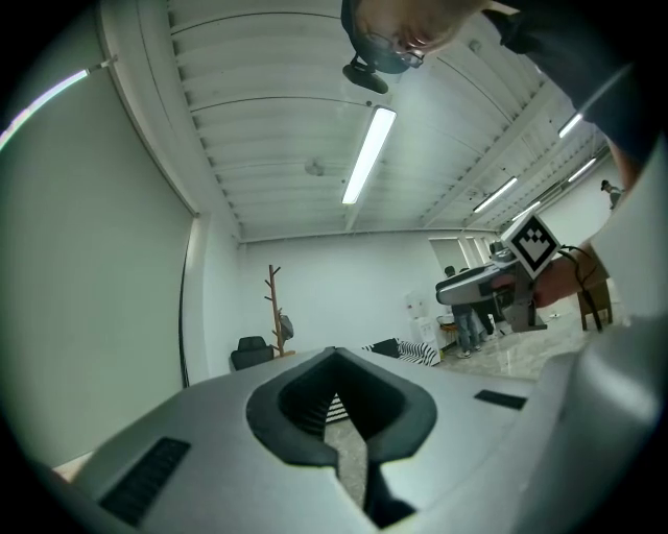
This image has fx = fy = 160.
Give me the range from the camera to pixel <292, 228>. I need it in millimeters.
2987mm
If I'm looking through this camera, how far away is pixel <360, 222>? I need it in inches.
134.4in
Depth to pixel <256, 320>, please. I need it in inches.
95.9in
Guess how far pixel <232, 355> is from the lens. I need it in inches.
65.3in
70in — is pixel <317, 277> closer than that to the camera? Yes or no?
no
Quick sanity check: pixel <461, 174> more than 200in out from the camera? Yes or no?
no
